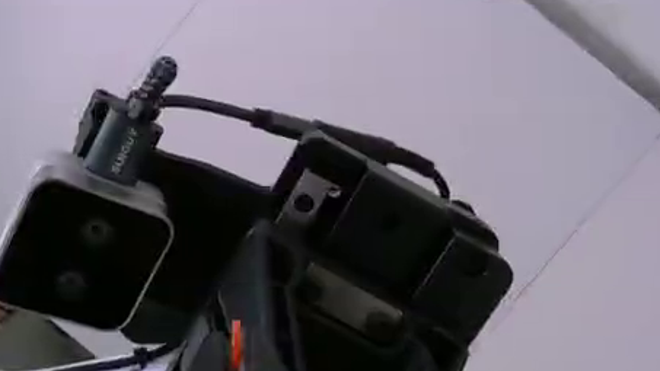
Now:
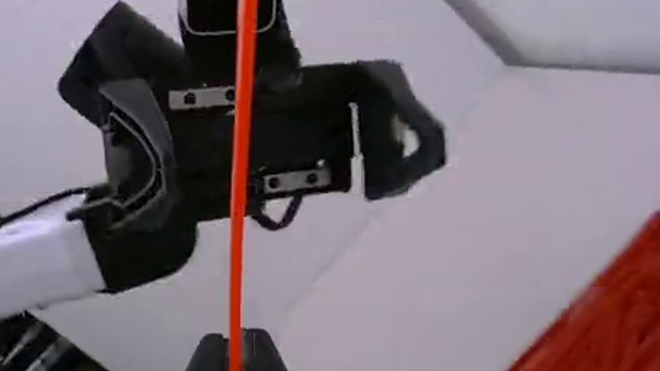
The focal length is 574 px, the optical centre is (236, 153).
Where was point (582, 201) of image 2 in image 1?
out of view
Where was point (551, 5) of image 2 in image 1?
out of view
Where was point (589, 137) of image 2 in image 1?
out of view
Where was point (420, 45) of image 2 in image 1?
[563, 103]
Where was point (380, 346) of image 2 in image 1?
out of view
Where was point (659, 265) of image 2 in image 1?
out of view
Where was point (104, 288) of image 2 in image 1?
moved
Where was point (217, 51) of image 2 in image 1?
moved
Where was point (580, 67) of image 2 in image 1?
out of view
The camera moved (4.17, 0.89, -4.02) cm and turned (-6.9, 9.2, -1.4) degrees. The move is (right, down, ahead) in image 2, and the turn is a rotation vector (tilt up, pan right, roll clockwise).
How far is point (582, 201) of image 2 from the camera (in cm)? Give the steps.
Match in image 1: out of view, so can't triangulate
Depth by eye: about 57.6 cm
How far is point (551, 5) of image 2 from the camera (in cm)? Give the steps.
Match in image 1: out of view, so can't triangulate
Depth by eye: about 71.0 cm
